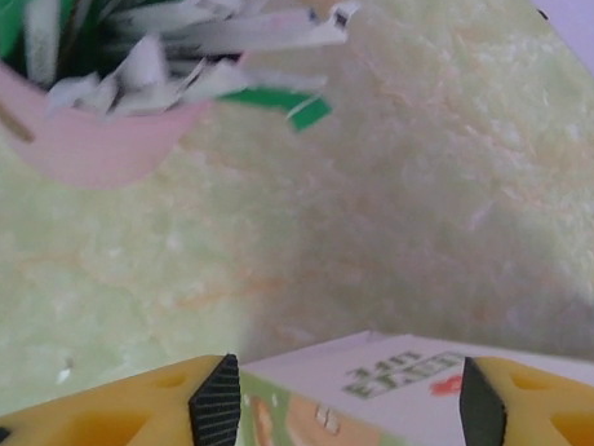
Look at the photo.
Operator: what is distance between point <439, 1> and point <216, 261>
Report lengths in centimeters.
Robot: Just about 32.2 cm.
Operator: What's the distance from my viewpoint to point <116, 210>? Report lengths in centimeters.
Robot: Depth: 33.1 cm.
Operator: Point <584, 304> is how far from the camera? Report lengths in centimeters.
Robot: Maybe 50.3 cm.
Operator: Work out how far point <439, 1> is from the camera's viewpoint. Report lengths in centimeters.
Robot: 46.1 cm from the camera.
